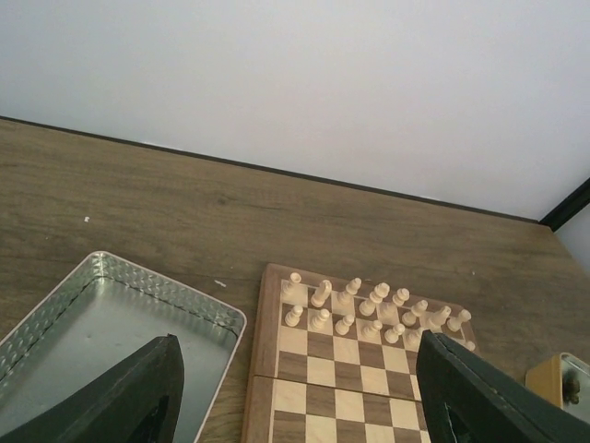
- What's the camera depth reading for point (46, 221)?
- 0.42 m.
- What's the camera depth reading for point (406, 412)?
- 0.37 m.
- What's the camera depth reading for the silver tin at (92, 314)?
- 0.37 m.
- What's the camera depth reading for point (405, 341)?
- 0.43 m.
